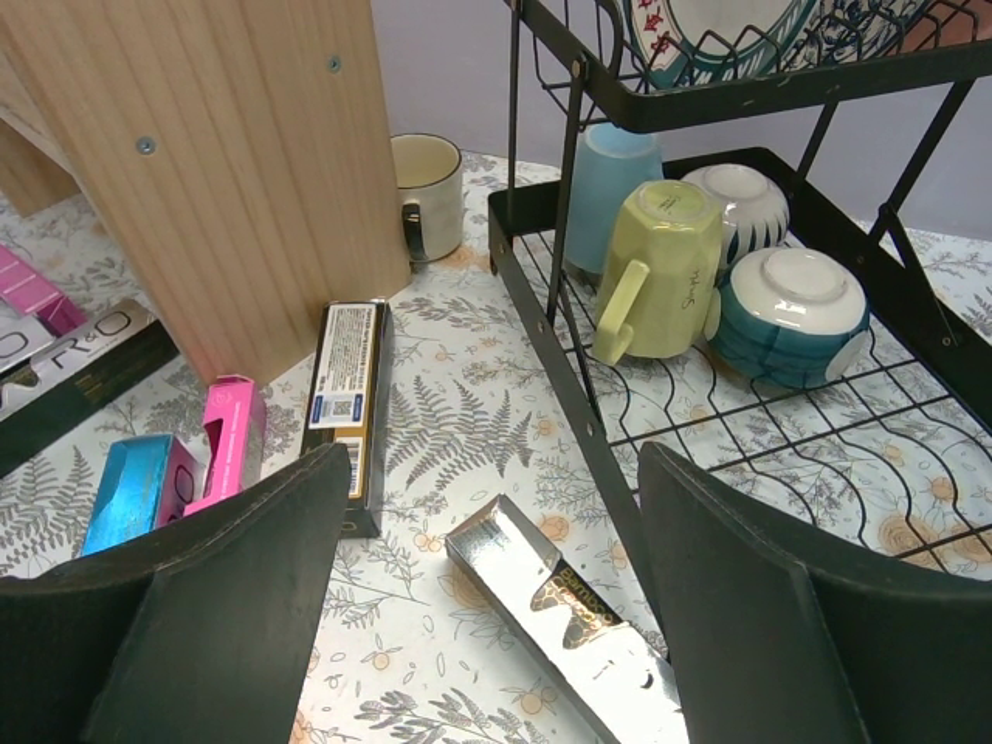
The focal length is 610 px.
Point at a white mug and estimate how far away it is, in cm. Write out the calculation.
Location: (428, 161)
Edges: (424, 134), (441, 256)
Span in the image = sqrt((441 - 424)^2 + (256 - 134)^2) = 123 px
Actual span: about 11.1 cm
Distance from the camera = focal length * actual span / span in the image = 610 * 11.1 / 123 = 55.0 cm
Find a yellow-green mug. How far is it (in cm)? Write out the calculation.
Location: (656, 293)
Edges: (652, 356), (670, 180)
Span in the image = sqrt((670 - 652)^2 + (356 - 180)^2) = 177 px
Actual span: about 12.4 cm
Distance from the camera = focal length * actual span / span in the image = 610 * 12.4 / 177 = 42.7 cm
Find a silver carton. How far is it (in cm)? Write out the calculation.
Location: (617, 681)
Edges: (540, 661), (607, 605)
Span in the image = sqrt((607 - 540)^2 + (661 - 605)^2) = 87 px
Actual span: about 4.6 cm
Distance from the camera = focal length * actual span / span in the image = 610 * 4.6 / 87 = 32.3 cm
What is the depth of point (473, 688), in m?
0.341
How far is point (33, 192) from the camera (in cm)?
62.4
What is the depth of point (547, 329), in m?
0.428
